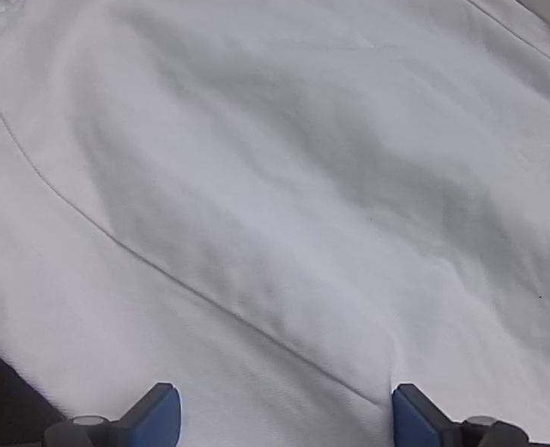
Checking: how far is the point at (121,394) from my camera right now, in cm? Somewhere near 14.8 cm.
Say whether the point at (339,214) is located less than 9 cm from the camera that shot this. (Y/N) N
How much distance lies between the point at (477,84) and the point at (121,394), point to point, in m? The distance is about 0.218 m.
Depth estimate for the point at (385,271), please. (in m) It's 0.195 m away.
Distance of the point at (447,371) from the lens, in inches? Its depth is about 7.0 in.
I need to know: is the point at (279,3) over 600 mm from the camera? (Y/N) N
